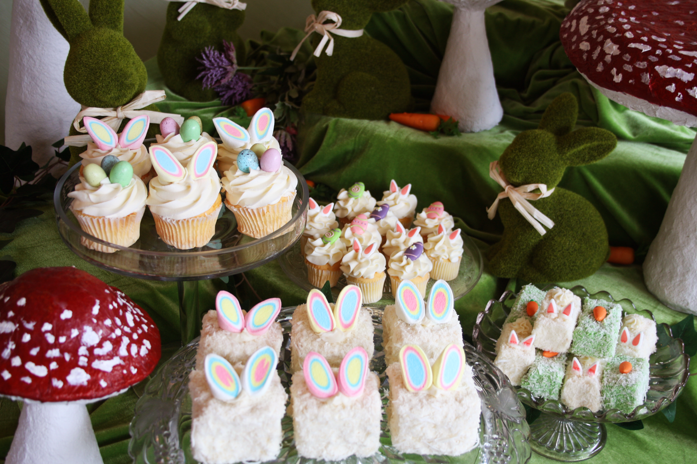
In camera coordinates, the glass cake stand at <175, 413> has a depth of 22.8 in.
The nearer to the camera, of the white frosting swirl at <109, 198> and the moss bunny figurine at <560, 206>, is the white frosting swirl.
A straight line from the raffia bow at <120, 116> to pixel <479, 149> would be 17.4 in long.
